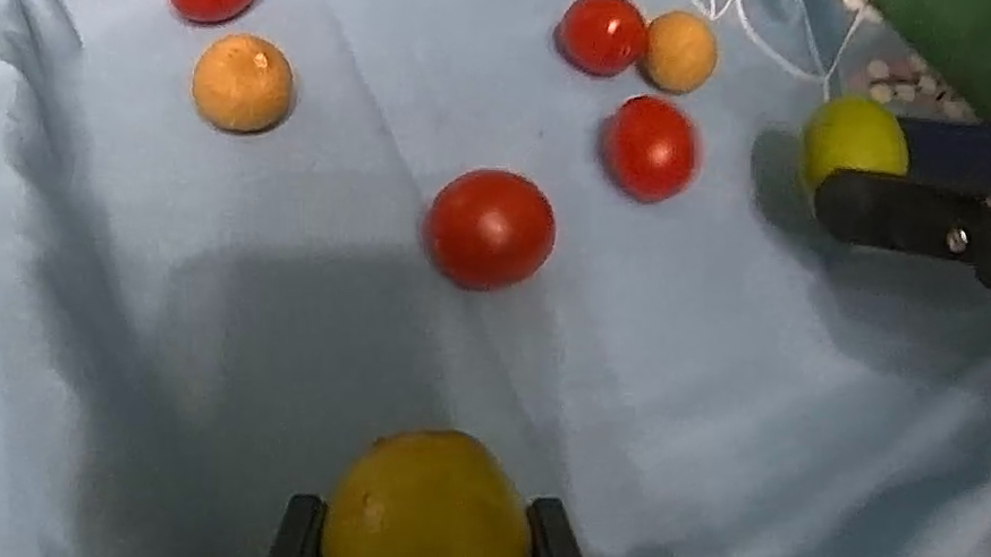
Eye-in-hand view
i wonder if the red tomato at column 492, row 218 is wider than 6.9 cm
nope

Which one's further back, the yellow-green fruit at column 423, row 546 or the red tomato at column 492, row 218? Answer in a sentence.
In terms of distance to the camera, between the yellow-green fruit at column 423, row 546 and the red tomato at column 492, row 218 the larger belongs to the red tomato.

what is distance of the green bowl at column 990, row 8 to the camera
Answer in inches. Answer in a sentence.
From the lens, the green bowl at column 990, row 8 is about 6.1 in away.

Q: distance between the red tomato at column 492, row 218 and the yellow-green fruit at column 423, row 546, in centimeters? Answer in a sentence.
The straight-line distance between the red tomato at column 492, row 218 and the yellow-green fruit at column 423, row 546 is 7.9 cm.

